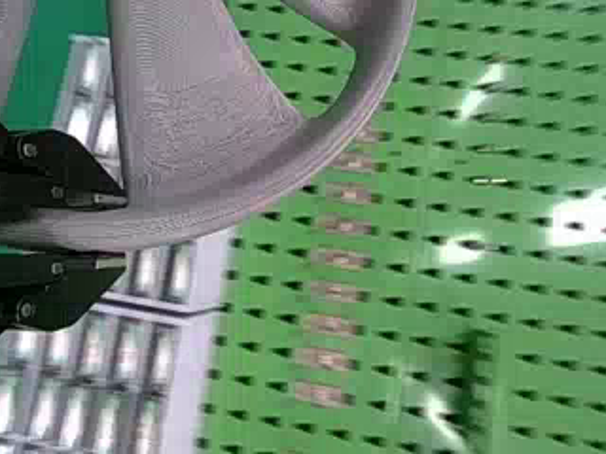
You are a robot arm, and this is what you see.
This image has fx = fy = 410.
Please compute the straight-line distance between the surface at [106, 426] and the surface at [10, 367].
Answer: I'd say 13.8 cm.
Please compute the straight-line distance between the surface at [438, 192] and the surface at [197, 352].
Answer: I'd say 41.6 cm.
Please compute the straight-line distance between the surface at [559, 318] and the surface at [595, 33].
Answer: I'd say 44.6 cm.
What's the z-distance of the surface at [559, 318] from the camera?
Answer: It's roughly 58.8 cm from the lens.
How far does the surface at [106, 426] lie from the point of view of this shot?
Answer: Close to 43.5 cm.
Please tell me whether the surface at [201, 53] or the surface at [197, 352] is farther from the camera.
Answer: It would be the surface at [197, 352].
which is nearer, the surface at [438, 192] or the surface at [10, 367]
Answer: The surface at [10, 367] is nearer the lens.
